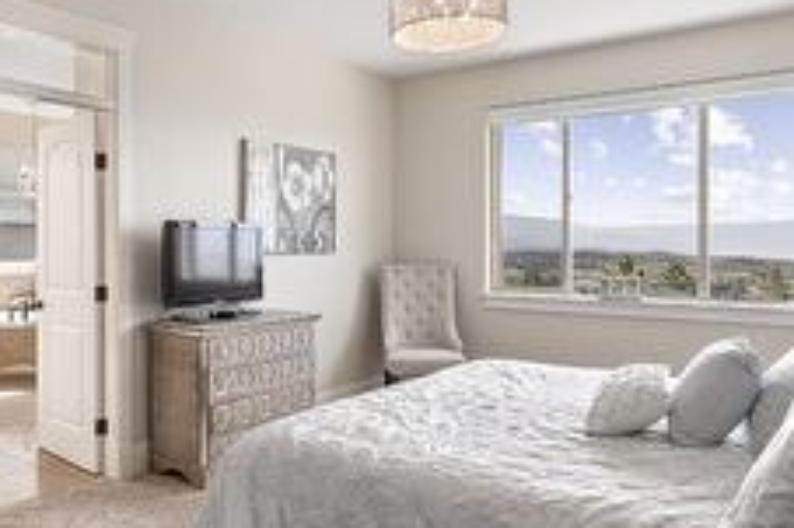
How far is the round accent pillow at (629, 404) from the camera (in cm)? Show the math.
Edge pixels: (591, 400), (670, 400)
Physical span ≈ 24.5 cm
Span in pixels = 670 - 591 = 79 px
Focal length ≈ 740 px
Depth = focal length * physical span / span in pixels = 740 * 24.5 / 79 = 229.5 cm
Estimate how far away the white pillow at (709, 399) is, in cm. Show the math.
Edge pixels: (742, 340), (682, 445)
Physical span ≈ 36.2 cm
Span in pixels = sqrt((742 - 682)^2 + (445 - 340)^2) = 121 px
Depth = focal length * physical span / span in pixels = 740 * 36.2 / 121 = 221.4 cm
